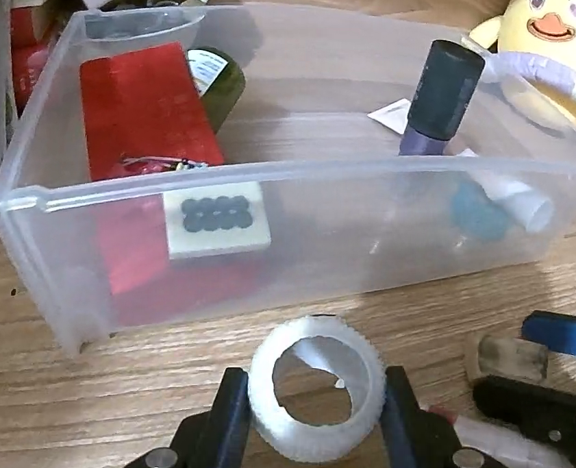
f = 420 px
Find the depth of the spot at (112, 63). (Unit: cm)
18.4 centimeters
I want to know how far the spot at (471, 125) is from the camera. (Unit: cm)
27.0 centimeters
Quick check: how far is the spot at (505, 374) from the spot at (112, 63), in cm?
23.4 centimeters
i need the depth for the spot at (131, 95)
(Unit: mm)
177 millimeters
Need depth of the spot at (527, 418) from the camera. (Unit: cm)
12.0 centimeters
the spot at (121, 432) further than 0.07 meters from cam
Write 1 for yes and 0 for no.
1
